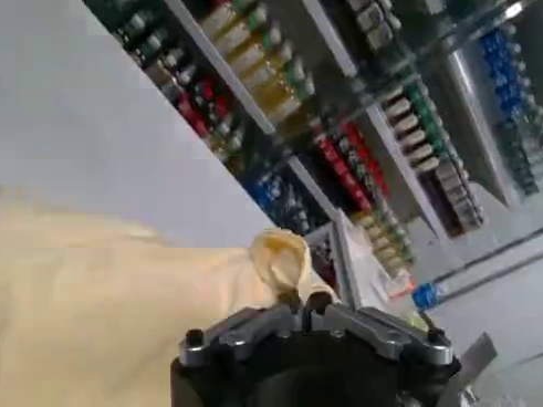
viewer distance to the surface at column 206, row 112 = 1.371 metres
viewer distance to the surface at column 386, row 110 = 1.397 metres
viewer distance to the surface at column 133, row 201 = 0.369 metres
